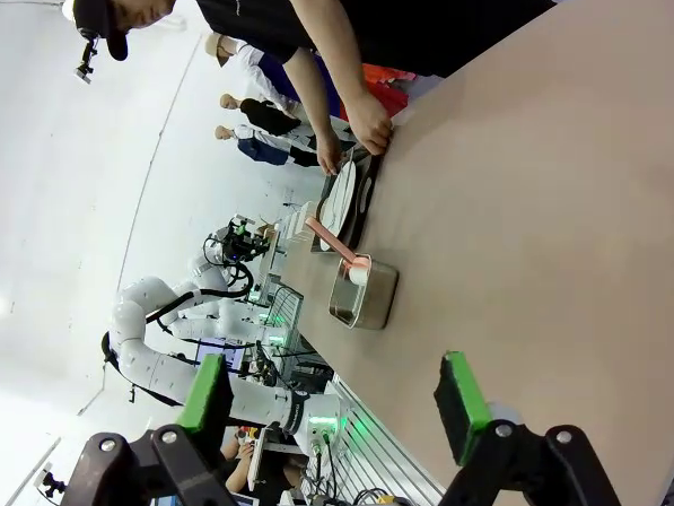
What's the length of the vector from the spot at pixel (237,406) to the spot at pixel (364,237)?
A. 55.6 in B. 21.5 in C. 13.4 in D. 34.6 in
B. 21.5 in
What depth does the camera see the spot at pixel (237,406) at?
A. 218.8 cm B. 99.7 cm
B. 99.7 cm
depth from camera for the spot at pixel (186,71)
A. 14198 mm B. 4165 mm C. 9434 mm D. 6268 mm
B. 4165 mm
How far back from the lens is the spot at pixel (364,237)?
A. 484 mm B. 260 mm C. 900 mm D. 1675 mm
C. 900 mm
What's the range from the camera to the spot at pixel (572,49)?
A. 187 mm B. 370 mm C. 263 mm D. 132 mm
B. 370 mm
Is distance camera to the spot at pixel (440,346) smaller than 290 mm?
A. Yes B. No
B. No
